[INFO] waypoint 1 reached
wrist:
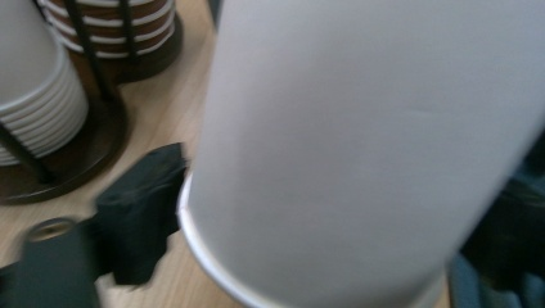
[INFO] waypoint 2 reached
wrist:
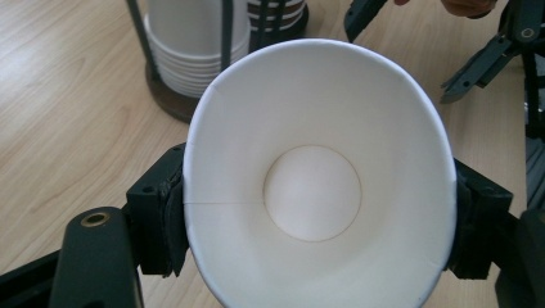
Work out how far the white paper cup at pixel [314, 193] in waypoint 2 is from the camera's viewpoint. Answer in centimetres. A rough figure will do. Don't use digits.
twelve centimetres
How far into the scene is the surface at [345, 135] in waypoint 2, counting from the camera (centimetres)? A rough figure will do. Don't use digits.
ten centimetres
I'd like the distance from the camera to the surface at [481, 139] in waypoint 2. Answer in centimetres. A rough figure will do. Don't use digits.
twenty-seven centimetres
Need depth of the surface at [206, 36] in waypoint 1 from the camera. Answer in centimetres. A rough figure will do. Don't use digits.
twenty-six centimetres
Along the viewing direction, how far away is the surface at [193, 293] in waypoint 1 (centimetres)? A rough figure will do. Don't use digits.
sixteen centimetres
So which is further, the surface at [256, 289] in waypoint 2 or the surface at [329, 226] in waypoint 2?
the surface at [329, 226] in waypoint 2
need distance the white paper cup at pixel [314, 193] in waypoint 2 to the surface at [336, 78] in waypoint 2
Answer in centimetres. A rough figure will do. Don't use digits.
five centimetres
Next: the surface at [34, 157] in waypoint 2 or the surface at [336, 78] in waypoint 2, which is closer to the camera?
the surface at [336, 78] in waypoint 2
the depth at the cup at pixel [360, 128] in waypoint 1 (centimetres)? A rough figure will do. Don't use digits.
five centimetres
